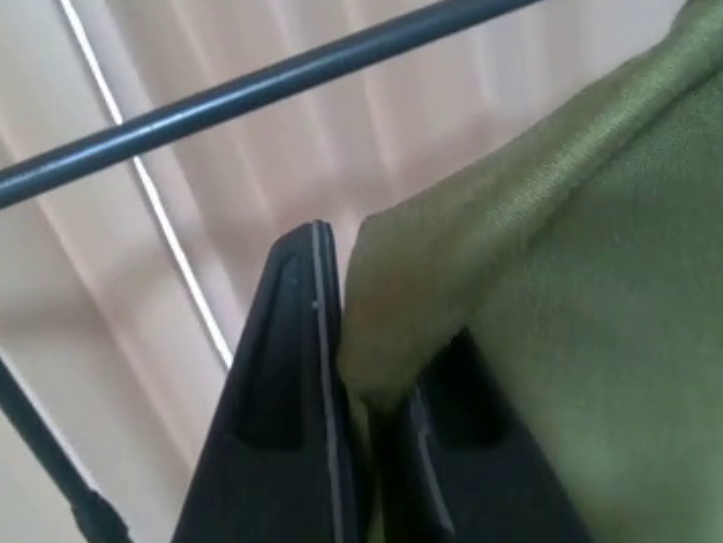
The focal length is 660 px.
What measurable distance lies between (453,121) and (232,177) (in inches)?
10.03

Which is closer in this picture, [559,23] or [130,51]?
[130,51]

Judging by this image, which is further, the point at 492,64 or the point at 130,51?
the point at 492,64

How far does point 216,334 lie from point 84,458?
0.225 m

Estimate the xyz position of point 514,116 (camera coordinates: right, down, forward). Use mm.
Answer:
(173, -178, 783)

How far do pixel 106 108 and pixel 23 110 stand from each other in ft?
0.267

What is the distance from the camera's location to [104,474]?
0.806 m

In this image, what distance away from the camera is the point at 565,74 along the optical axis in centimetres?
78.0

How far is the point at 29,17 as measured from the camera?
55.4 cm

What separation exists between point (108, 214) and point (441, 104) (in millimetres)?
378

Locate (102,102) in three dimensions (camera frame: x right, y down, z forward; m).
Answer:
(-0.244, -0.159, 0.603)

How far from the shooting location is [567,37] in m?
0.756

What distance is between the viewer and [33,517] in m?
0.828

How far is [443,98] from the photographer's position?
0.737m

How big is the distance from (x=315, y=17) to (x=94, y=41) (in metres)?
0.210

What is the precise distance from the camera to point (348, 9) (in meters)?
0.658

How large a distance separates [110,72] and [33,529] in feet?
2.016

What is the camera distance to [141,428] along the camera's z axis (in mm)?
835

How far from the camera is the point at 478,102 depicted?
29.59 inches

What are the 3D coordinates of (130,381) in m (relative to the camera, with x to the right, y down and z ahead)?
(-0.290, 0.137, 0.807)
